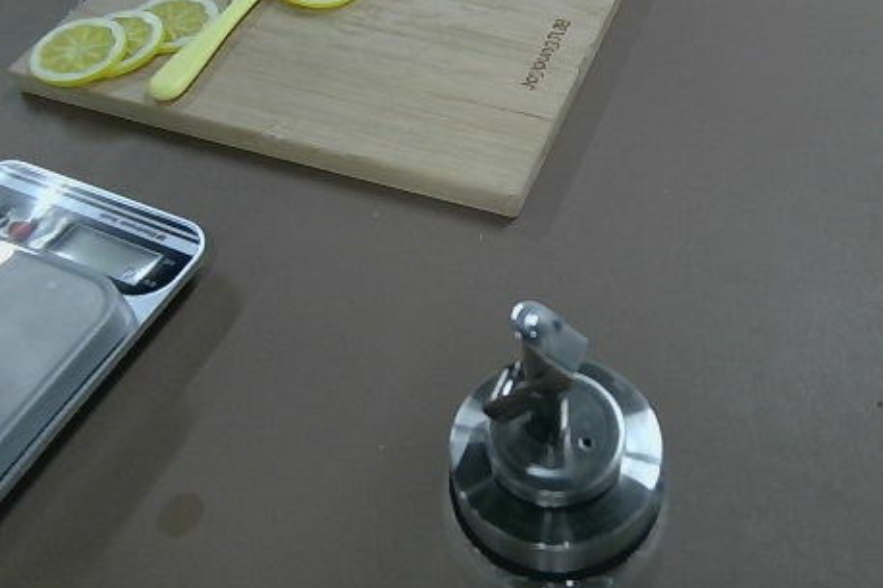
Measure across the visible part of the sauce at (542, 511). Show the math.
Physical size ≈ 5.0 cm
Endpoints: (454, 511), (664, 511)
Size in the image = 664 − 454 = 210 px
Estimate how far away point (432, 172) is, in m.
0.480
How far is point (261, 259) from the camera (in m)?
0.463
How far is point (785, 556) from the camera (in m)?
0.360
